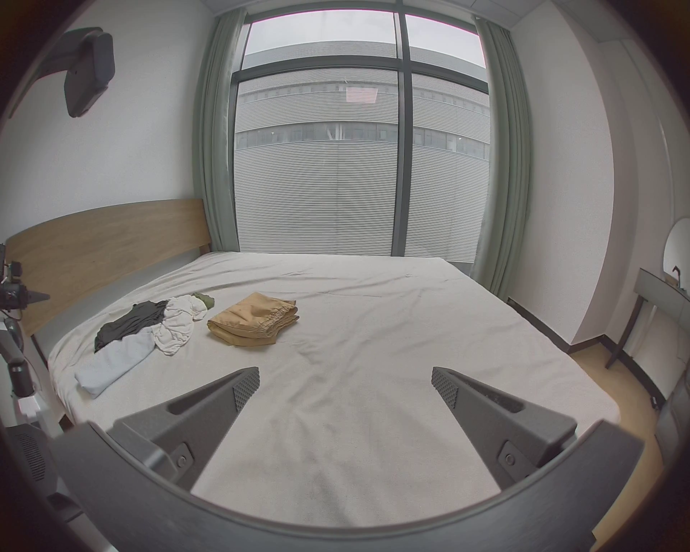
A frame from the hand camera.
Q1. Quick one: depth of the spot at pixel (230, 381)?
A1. approximately 68mm

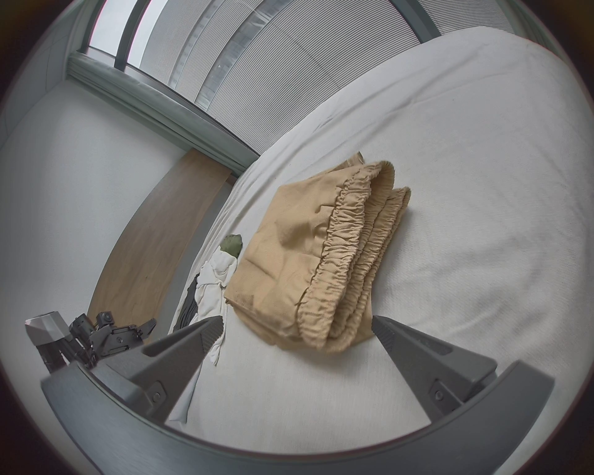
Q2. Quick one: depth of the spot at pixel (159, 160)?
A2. approximately 900mm

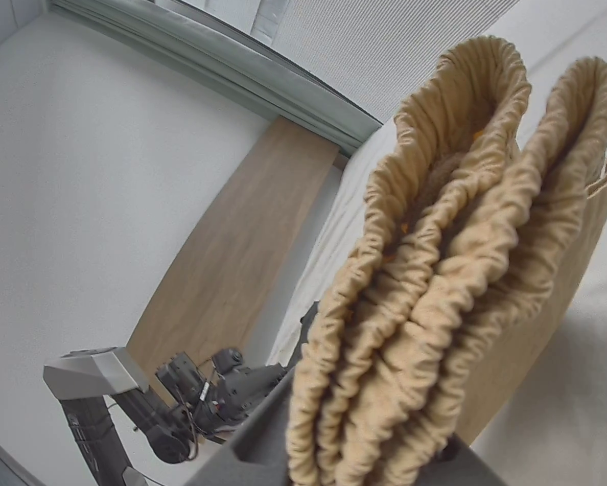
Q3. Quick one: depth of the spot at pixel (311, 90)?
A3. approximately 1164mm

